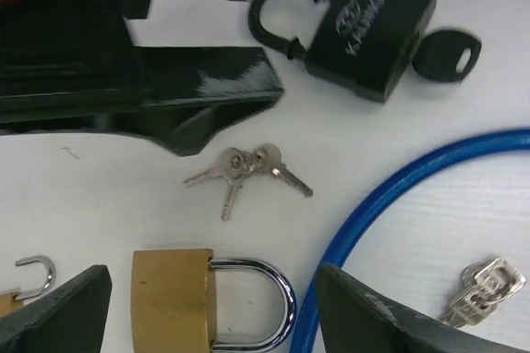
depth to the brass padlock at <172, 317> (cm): 23.5
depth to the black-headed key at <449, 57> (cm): 19.2
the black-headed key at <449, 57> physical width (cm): 2.7
